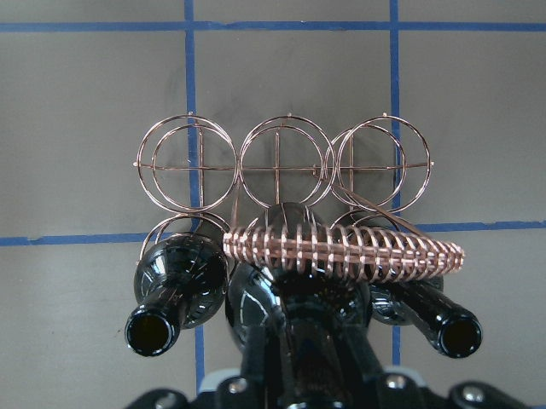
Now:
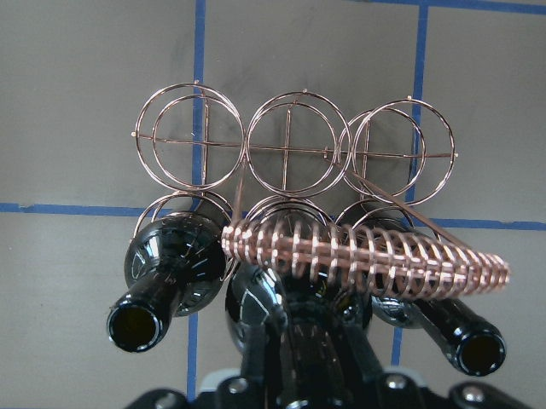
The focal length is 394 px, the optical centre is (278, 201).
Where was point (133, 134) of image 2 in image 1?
[135, 164]
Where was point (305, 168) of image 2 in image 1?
[296, 185]
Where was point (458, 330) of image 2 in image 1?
[438, 317]
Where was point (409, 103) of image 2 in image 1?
[385, 119]
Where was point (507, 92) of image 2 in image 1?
[477, 103]
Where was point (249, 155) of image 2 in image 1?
[243, 176]
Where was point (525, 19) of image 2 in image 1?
[488, 35]
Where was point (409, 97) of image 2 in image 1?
[385, 114]
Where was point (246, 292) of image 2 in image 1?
[245, 294]
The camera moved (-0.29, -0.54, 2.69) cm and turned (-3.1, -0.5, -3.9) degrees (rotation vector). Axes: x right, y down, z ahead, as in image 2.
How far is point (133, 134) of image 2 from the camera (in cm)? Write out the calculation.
Match in image 1: (135, 164)
Lens distortion: small
With the camera's turn undone = (135, 164) rotated by (3.1, 0.5, 3.9) degrees = (141, 133)
Parallax in x = 141 − 133 = 8 px, too small to triangulate
Estimated depth ≈ 40.1 cm
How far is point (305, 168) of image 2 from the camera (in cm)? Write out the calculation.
Match in image 1: (296, 185)
Lens distortion: small
With the camera's turn undone = (296, 185) rotated by (3.1, 0.5, 3.9) degrees = (301, 165)
Parallax in x = 301 − 305 = -4 px, too small to triangulate
Estimated depth ≈ 43.1 cm
